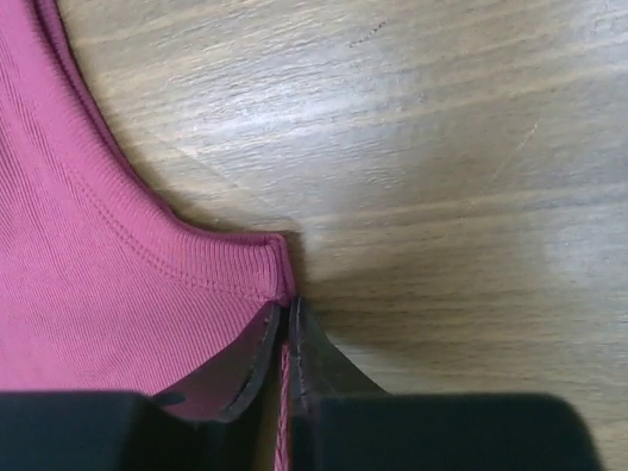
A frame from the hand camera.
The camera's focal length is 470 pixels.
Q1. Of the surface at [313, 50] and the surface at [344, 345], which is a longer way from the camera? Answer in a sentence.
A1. The surface at [344, 345] is the farther one.

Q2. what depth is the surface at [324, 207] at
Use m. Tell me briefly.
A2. About 0.136 m.

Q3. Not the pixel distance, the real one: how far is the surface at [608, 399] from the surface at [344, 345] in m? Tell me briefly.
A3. Around 0.074 m.

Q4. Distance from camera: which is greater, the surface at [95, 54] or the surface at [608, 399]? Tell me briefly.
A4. The surface at [95, 54], by depth.

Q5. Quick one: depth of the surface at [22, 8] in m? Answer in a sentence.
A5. It's roughly 0.145 m from the lens.

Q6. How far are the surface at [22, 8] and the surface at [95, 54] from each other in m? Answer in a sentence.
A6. I'd say 0.027 m.

